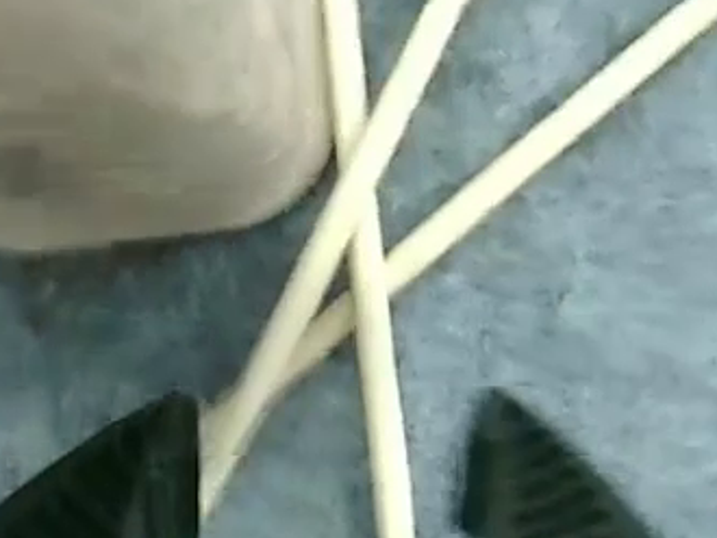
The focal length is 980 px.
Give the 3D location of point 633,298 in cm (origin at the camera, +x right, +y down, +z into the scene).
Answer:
(4.3, 0.5, 15.9)

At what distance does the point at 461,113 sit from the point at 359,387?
0.048 meters

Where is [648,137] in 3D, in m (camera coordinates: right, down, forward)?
(0.046, -0.021, 0.160)

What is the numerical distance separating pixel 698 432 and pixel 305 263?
66 mm

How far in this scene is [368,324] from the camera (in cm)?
15.9

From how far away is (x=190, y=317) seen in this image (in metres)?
0.165

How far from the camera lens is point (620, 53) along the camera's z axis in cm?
16.0

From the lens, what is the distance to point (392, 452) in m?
0.158

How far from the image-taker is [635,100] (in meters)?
0.160

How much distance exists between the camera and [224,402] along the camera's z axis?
16.2cm

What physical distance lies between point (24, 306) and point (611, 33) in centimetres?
10.8

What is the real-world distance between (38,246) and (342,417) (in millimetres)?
59

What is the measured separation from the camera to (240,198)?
146 mm

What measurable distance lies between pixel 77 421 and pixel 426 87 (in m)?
0.082

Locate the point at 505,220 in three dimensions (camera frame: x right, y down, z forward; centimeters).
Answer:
(2.4, -0.8, 16.2)

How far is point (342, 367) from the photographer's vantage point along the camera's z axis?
16.3 centimetres

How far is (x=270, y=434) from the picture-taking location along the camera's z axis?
164 mm

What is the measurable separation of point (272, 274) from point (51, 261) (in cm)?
3.9
